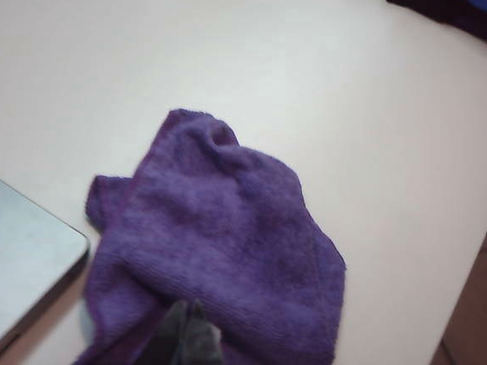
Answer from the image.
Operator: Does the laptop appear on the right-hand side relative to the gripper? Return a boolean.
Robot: False
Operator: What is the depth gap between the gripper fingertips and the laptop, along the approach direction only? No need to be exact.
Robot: 10 cm.
